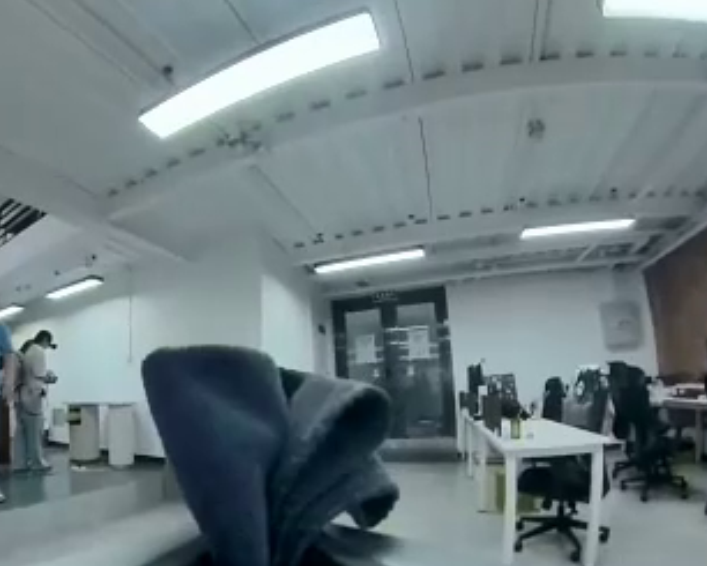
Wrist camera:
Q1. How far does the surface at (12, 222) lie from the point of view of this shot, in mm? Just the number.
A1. 3417

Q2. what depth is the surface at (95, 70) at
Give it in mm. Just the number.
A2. 1505

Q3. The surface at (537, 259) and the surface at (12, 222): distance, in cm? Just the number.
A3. 724.3

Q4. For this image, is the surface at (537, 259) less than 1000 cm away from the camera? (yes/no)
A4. yes

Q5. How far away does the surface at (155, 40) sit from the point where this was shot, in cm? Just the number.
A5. 148.7

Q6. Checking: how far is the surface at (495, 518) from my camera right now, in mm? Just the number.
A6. 2469

